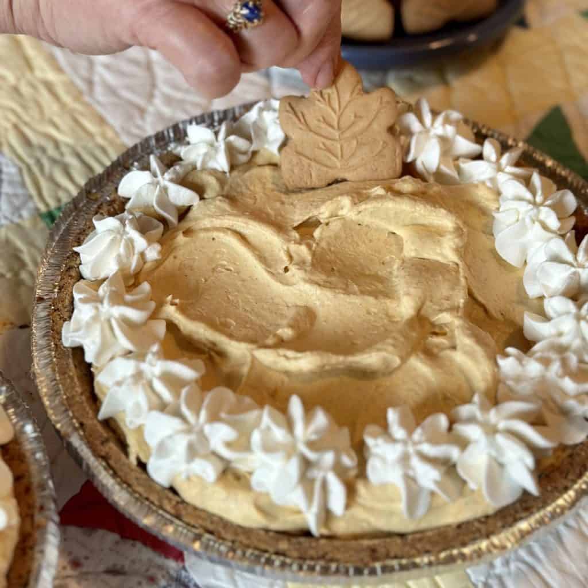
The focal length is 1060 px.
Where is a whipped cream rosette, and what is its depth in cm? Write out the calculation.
Pixel: (302, 461)
Opposite edges: (270, 406), (337, 515)
Apparent span = √((337 - 270)² + (515 - 406)²) = 128 px
Real span ≈ 4.7 cm
Depth = focal length · real span / apparent span = 1060 · 4.7 / 128 = 38.9 cm
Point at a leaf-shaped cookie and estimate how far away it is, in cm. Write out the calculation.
Pixel: (340, 134)
Opposite edges: (281, 154), (396, 115)
Apparent span = √((396 - 281)² + (154 - 115)²) = 121 px
Real span ≈ 5.4 cm
Depth = focal length · real span / apparent span = 1060 · 5.4 / 121 = 47.3 cm
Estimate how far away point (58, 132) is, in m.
0.591
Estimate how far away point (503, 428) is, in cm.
39.2
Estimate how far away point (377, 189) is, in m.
0.460
